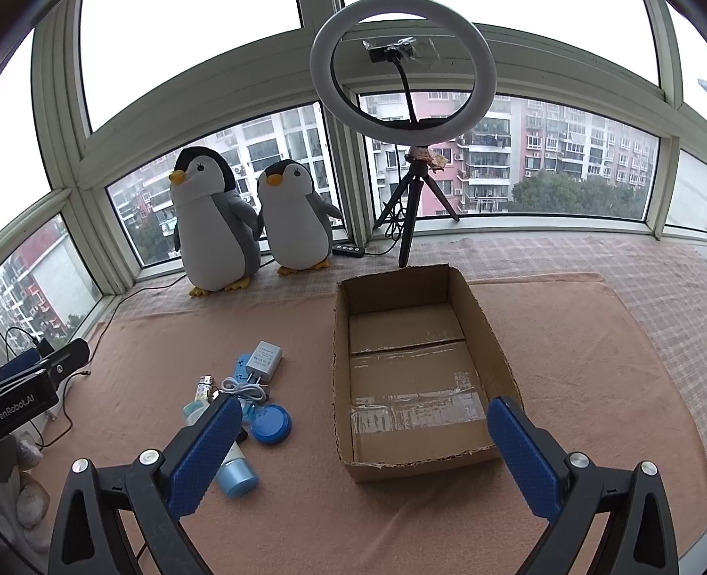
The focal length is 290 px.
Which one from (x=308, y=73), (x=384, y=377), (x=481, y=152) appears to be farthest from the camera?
(x=481, y=152)

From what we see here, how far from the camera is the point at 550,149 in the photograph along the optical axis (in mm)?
485

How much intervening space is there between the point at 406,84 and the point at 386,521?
20.68 inches

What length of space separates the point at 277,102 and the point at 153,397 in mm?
540

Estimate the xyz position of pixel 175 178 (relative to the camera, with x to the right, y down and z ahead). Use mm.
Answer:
(-323, -204, 431)

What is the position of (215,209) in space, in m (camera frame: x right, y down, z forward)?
(-0.254, -0.146, 0.478)

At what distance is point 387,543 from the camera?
0.588 ft

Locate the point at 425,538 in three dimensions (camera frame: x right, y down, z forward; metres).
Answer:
(0.061, 0.217, 0.177)

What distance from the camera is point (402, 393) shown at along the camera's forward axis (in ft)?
0.999

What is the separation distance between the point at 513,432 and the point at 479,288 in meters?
0.388

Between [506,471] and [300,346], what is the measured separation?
305 mm

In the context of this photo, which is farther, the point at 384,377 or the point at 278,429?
the point at 384,377

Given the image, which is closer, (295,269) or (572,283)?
(572,283)

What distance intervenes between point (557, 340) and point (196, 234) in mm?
625

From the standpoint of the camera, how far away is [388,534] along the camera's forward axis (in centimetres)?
18.6

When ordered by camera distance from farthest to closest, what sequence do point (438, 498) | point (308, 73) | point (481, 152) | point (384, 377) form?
point (481, 152) > point (308, 73) > point (384, 377) > point (438, 498)

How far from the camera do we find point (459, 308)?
1.219 feet

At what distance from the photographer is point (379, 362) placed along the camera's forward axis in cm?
34.7

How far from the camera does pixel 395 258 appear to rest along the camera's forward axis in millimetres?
539

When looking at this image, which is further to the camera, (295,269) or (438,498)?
(295,269)

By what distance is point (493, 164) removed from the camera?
530 mm

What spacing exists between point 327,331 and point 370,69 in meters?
0.423

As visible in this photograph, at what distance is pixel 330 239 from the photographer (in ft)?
1.777
